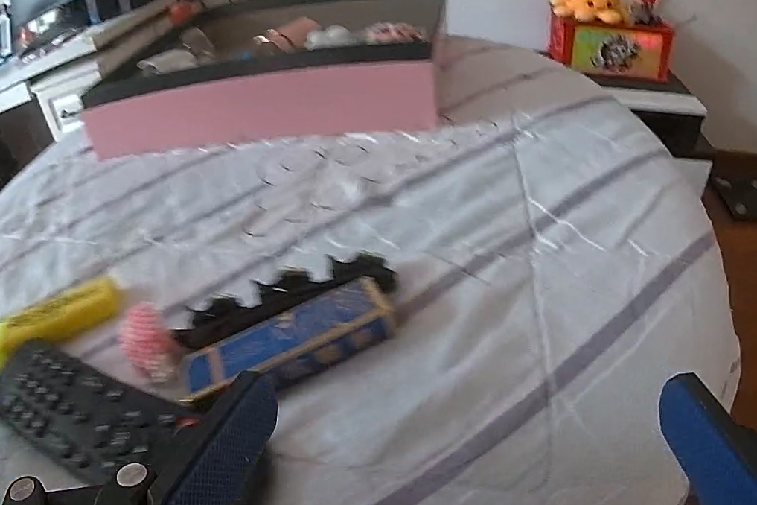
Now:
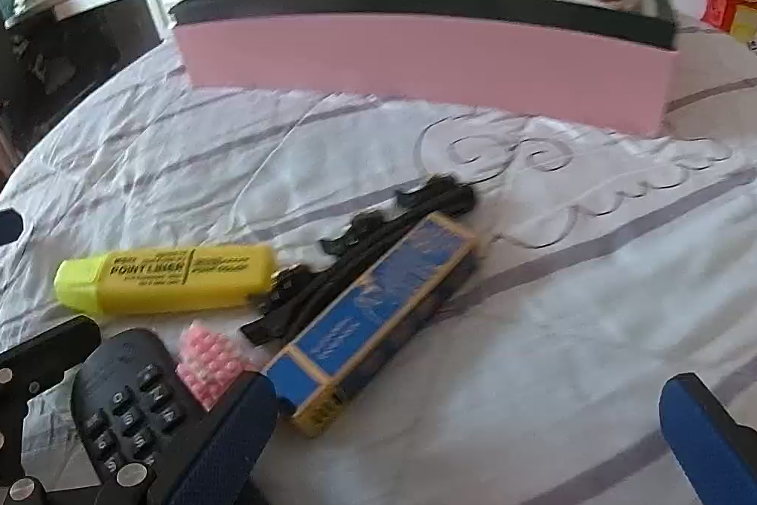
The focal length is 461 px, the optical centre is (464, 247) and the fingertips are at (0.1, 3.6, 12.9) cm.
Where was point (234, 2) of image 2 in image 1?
[126, 85]
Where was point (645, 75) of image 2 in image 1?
[416, 84]
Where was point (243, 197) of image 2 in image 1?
[143, 220]
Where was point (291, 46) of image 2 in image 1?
[170, 114]
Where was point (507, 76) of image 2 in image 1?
[321, 108]
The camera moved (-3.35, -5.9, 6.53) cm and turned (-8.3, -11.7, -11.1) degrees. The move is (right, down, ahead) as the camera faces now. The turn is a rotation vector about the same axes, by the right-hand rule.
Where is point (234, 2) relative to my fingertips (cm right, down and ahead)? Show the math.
In image 1: (126, 85)
Lens distortion: too large to triangulate
Estimated depth ≈ 20.0 cm
Right of the camera ≈ -12.4 cm
Down from the camera ≈ -13.2 cm
Offset = (right, down, depth) - fingertips = (-12.4, -13.2, 20.0) - (0.1, 3.6, 12.9) = (-12.5, -16.8, 7.1) cm
Between the fingers? no
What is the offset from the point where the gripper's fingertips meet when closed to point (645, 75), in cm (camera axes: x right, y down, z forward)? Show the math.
In image 1: (416, 84)
Lens distortion: too large to triangulate
Estimated depth ≈ 17.6 cm
Right of the camera ≈ 7.8 cm
Down from the camera ≈ -7.3 cm
Offset = (right, down, depth) - fingertips = (7.8, -7.3, 17.6) - (0.1, 3.6, 12.9) = (7.7, -10.9, 4.7) cm
Between the fingers? no
